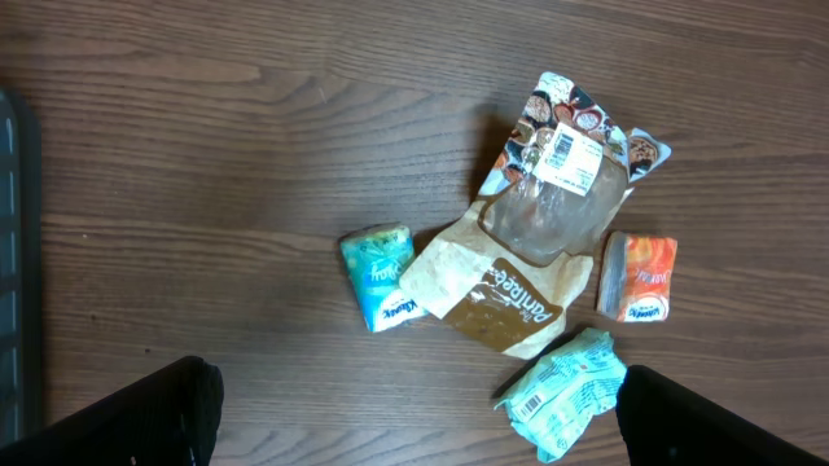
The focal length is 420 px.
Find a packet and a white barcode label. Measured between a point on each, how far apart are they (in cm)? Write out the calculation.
Packet: pixel (562, 394), depth ≈ 35.9 cm
White barcode label: pixel (565, 168), depth ≈ 29.7 cm
Offset across the image ≈ 18.5 cm
Depth offset = 35.9 - 29.7 = 6.2 cm
Straight-line distance = √(offset across the image² + depth offset²) = √(18.5² + 6.2²) = 19.5 cm
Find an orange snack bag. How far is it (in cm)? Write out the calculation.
Location: (637, 267)
Opposite edges: (631, 321), (642, 235)
Size in pixels = √((642 - 631)² + (321 - 235)²) = 87 px
Actual size ≈ 7.4 cm
Depth = focal length × actual size / size in pixels = 420 × 7.4 / 87 = 35.7 cm
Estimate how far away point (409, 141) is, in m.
0.337
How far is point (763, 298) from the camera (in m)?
0.414
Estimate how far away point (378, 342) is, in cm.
34.9
